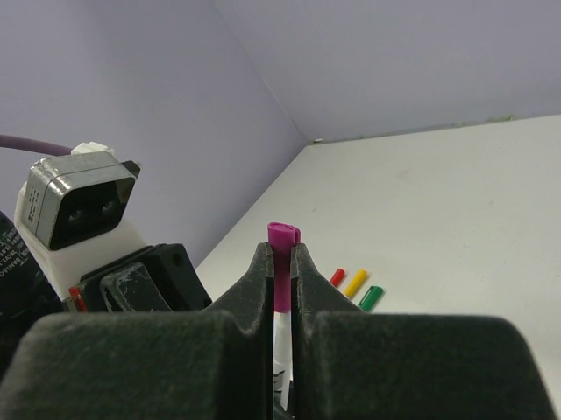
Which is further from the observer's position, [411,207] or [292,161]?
[292,161]

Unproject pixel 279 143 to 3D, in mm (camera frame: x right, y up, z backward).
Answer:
(-18, 189, -909)

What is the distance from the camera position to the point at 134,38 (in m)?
0.687

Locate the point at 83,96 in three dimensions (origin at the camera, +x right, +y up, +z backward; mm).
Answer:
(-386, 225, -648)

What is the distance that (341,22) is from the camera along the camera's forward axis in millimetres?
608

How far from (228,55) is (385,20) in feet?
1.285

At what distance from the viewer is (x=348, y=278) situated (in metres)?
0.471

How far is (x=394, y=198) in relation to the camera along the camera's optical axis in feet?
1.764

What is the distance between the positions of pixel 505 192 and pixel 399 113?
0.316 metres

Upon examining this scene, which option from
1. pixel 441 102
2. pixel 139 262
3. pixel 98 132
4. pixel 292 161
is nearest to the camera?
pixel 139 262

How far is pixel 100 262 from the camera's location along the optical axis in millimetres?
182

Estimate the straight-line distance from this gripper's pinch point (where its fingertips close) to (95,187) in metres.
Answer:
0.092

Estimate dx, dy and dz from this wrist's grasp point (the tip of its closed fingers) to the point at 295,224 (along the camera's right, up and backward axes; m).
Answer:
(0.019, -0.003, -0.506)

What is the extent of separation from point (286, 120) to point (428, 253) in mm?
600

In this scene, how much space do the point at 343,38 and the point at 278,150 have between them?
1.128 feet

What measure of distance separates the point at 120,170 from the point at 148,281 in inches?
2.33

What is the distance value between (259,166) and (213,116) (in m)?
0.168

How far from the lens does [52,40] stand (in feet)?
2.004

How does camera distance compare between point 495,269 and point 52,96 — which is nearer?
point 495,269

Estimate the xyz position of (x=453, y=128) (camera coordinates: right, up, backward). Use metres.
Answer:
(0.297, 0.154, -0.607)

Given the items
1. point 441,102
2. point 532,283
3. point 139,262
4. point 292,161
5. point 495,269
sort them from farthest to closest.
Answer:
point 292,161
point 441,102
point 495,269
point 532,283
point 139,262

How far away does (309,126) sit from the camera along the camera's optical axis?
892 millimetres

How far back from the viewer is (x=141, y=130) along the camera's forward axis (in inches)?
28.06

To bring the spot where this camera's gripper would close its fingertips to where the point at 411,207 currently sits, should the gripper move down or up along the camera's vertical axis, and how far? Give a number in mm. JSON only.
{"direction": "up", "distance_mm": 26}

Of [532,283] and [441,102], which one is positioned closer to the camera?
[532,283]

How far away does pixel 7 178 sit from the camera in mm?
592

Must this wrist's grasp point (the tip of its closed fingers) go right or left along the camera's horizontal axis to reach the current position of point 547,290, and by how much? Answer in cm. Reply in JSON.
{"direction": "right", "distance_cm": 24.1}
